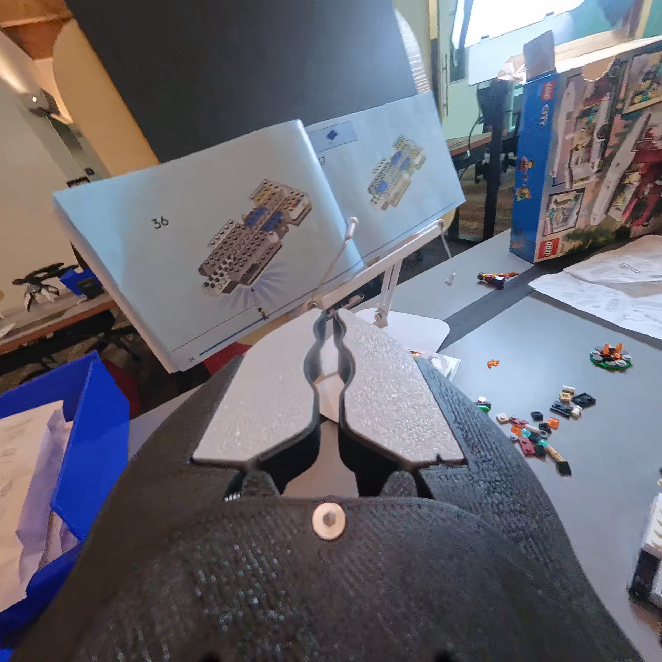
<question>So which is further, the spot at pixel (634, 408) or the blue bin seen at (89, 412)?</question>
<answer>the blue bin seen at (89, 412)</answer>
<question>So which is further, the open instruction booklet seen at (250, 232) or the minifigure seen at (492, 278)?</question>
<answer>the minifigure</answer>
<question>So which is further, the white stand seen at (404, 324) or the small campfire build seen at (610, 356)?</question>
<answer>the white stand</answer>
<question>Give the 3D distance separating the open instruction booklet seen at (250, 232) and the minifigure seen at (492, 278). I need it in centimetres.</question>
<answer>41.9 centimetres</answer>
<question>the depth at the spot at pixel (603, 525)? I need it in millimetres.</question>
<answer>200 millimetres</answer>
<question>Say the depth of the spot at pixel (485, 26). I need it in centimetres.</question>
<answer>48.1 centimetres</answer>
